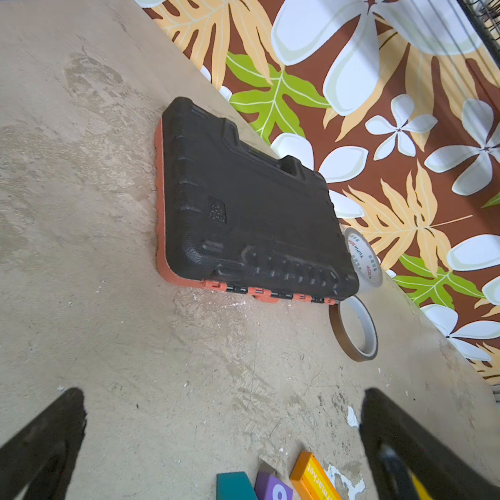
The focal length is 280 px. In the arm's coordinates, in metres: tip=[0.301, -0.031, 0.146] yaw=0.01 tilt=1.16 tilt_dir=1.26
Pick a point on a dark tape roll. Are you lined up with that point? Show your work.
Dark tape roll: pixel (370, 336)
Spot straight below the gripper: (95, 430)
Gap right in the picture ~ 0.368 m
Gap up in the picture ~ 0.120 m
Picture right, in the arm's axes = (cos(yaw), sin(yaw)) = (cos(0.01), sin(0.01)) = (1.000, 0.010)
Picture up, in the arm's axes = (-sin(yaw), cos(yaw)) = (-0.010, 1.000)
Move = gap right * picture right + gap up * picture up = 0.368 * (1.000, 0.010) + 0.120 * (-0.010, 1.000) = (0.367, 0.124) m
New position = tip + move = (0.301, -0.031) + (0.367, 0.124) = (0.668, 0.093) m
Length of the move = sqrt(0.367**2 + 0.124**2) = 0.387 m
Lined up (within 0.02 m)? 0.387 >= 0.02, so no
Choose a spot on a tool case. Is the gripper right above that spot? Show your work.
Tool case: pixel (251, 236)
Spot straight below the gripper: (95, 430)
Gap right in the picture ~ 0.090 m
Gap up in the picture ~ 0.148 m
Picture right, in the arm's axes = (cos(yaw), sin(yaw)) = (cos(0.01), sin(0.01)) = (1.000, 0.010)
Picture up, in the arm's axes = (-sin(yaw), cos(yaw)) = (-0.010, 1.000)
Move = gap right * picture right + gap up * picture up = 0.090 * (1.000, 0.010) + 0.148 * (-0.010, 1.000) = (0.089, 0.149) m
New position = tip + move = (0.301, -0.031) + (0.089, 0.149) = (0.390, 0.118) m
Length of the move = sqrt(0.089**2 + 0.149**2) = 0.174 m
Lined up (within 0.02 m)? 0.174 >= 0.02, so no
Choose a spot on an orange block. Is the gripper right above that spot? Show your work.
Orange block: pixel (306, 469)
Spot straight below the gripper: (95, 430)
Gap right in the picture ~ 0.184 m
Gap up in the picture ~ -0.025 m
Picture right, in the arm's axes = (cos(yaw), sin(yaw)) = (cos(0.01), sin(0.01)) = (1.000, 0.010)
Picture up, in the arm's axes = (-sin(yaw), cos(yaw)) = (-0.010, 1.000)
Move = gap right * picture right + gap up * picture up = 0.184 * (1.000, 0.010) + (-0.025) * (-0.010, 1.000) = (0.184, -0.023) m
New position = tip + move = (0.301, -0.031) + (0.184, -0.023) = (0.485, -0.054) m
Length of the move = sqrt(0.184**2 + (-0.023)**2) = 0.185 m
Lined up (within 0.02 m)? 0.185 >= 0.02, so no
